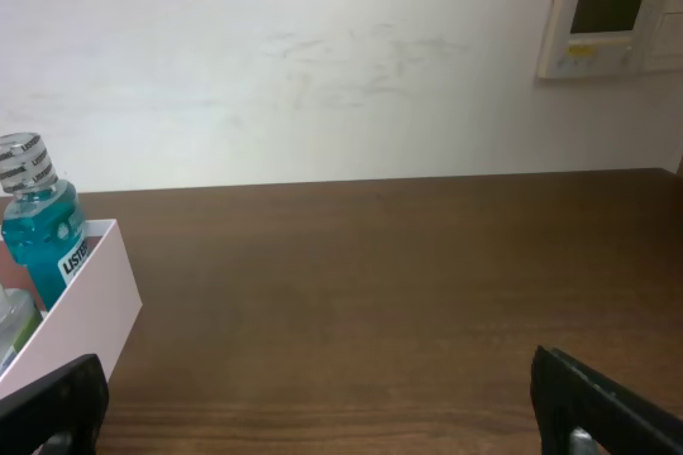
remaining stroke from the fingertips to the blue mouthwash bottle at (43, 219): 17.3 centimetres
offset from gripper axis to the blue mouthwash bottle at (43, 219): left: 17.1 centimetres, down: 3.6 centimetres
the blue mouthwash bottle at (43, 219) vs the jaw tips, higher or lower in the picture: higher
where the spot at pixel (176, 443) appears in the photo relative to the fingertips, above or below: below
